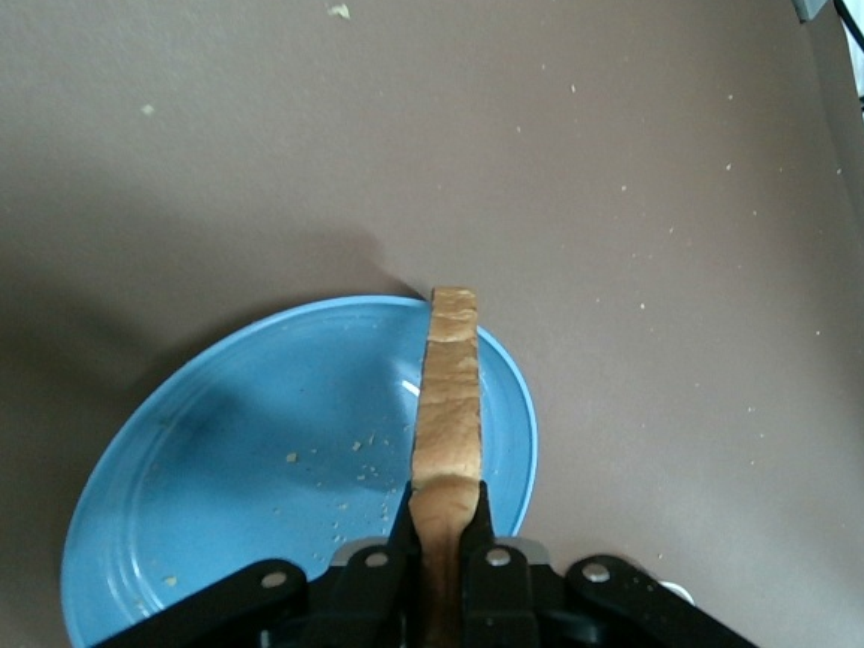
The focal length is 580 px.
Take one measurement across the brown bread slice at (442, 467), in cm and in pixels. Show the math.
Physical span ≈ 1.7 cm
Opposite edges: (411, 465), (480, 470)
Apparent span = √((480 − 411)² + (470 − 465)²) = 69 px
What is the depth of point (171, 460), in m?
0.215
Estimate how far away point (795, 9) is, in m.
0.352
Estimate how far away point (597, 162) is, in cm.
30.0
